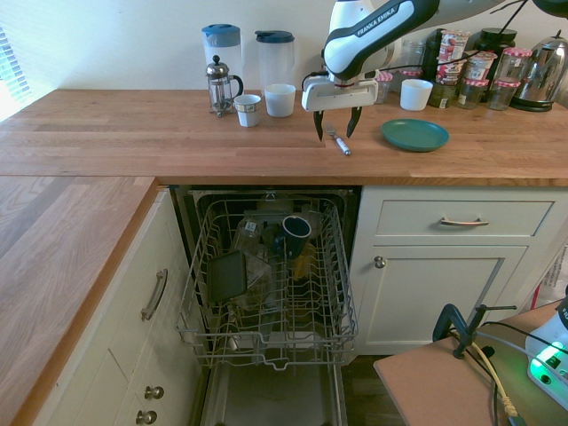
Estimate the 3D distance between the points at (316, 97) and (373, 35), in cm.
26.4
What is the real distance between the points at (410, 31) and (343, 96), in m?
0.304
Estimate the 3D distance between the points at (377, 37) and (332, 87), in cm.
25.0
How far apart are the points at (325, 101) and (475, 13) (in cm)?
38.9
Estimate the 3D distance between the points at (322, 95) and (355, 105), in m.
0.099
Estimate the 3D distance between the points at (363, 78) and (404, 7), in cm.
28.2
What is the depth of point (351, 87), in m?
0.887
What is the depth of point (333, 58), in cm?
70.3
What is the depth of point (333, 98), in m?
0.895
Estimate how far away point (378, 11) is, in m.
0.611
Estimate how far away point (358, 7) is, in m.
0.740
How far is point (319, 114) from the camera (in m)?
0.925
